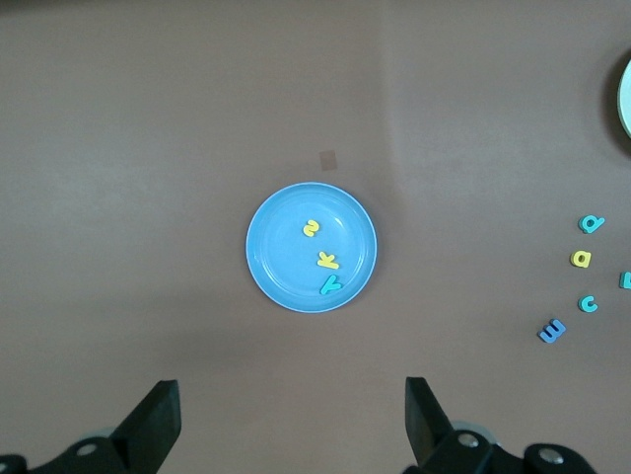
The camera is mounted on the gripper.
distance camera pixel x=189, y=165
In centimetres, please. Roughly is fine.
60 centimetres
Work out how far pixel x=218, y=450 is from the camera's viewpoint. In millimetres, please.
627 millimetres
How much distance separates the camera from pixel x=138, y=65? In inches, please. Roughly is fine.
23 inches
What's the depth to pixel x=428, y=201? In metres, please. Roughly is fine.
0.59 metres
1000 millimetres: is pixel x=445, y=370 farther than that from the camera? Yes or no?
no
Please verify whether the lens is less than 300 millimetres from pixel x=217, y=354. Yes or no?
no
